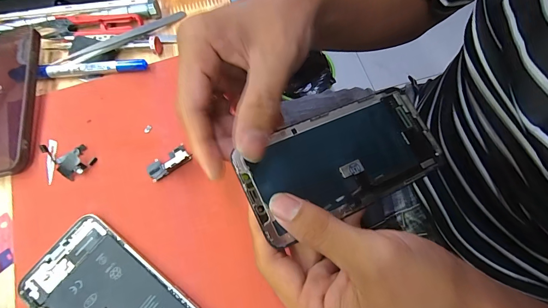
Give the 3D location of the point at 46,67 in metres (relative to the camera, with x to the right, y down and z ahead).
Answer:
(-0.212, -0.080, 0.286)

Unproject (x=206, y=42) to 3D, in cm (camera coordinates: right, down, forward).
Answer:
(-3.8, -6.3, 17.5)

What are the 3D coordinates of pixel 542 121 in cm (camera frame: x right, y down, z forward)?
(18.0, -2.2, 20.6)

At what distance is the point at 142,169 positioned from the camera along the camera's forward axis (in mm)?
254

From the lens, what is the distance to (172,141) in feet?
0.85

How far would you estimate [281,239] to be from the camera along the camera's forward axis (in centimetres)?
17.9

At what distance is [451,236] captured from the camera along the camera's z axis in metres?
0.33

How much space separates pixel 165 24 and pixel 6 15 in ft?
0.55

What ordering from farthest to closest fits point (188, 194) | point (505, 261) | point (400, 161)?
1. point (505, 261)
2. point (188, 194)
3. point (400, 161)

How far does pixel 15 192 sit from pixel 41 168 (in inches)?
1.11

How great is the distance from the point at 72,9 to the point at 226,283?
318mm

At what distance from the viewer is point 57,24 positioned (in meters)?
0.30

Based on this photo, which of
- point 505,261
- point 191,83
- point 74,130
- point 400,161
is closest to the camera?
point 191,83

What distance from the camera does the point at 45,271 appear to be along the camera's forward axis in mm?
220

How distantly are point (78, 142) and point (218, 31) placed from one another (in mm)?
173

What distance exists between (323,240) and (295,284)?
1.21 inches

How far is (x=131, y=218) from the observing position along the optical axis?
23.6cm

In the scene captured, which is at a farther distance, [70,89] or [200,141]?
[70,89]

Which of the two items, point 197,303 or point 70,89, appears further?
point 70,89

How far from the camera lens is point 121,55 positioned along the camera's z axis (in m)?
0.30

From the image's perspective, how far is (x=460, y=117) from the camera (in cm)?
29.4

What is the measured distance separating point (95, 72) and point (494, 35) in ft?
1.10

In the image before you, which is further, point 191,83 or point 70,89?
point 70,89
